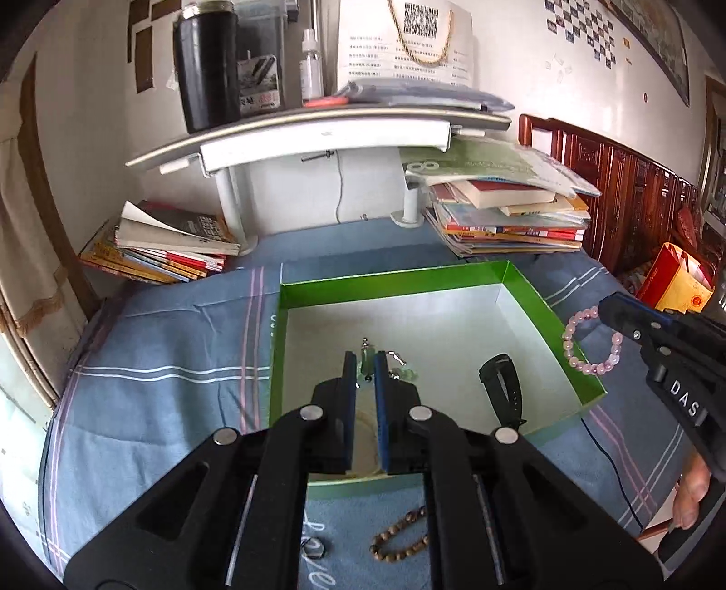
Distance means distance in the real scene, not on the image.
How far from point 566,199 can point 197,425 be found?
653 millimetres

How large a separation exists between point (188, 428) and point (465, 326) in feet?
1.11

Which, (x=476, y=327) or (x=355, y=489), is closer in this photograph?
(x=355, y=489)

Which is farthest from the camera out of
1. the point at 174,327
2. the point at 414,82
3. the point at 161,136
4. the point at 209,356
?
the point at 161,136

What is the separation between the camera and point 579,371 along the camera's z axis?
194mm

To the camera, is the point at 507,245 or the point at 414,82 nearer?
the point at 414,82

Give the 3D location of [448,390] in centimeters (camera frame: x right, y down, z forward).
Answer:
(8.7, 10.3, 25.8)

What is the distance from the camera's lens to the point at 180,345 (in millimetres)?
312

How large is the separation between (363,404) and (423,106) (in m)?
0.31

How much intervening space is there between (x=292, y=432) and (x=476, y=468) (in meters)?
0.05

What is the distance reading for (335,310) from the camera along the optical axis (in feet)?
1.03

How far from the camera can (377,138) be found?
0.24 m

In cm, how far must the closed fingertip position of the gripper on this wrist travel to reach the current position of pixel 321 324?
19.6

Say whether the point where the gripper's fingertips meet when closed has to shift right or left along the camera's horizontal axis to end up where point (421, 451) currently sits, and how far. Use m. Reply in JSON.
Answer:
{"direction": "right", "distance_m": 0.017}

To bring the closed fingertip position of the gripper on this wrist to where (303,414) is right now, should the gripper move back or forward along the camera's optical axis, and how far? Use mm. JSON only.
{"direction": "back", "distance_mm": 55}

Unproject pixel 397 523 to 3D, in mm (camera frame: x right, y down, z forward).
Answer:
(27, 185, 159)

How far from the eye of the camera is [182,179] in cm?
44.3

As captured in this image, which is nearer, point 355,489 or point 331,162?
point 355,489

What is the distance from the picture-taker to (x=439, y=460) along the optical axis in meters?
0.06

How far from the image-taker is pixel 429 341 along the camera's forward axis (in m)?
0.31

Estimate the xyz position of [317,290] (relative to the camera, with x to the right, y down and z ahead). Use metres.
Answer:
(-0.048, 0.002, 0.297)

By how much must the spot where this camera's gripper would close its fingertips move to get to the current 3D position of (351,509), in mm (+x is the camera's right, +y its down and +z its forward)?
(-8, 146, 44)

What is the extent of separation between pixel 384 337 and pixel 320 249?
231mm

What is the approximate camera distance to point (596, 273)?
38.8 cm

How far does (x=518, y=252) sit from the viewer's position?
430 mm

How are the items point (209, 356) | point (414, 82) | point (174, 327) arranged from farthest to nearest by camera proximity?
point (174, 327) → point (209, 356) → point (414, 82)

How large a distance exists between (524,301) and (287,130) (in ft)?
1.01
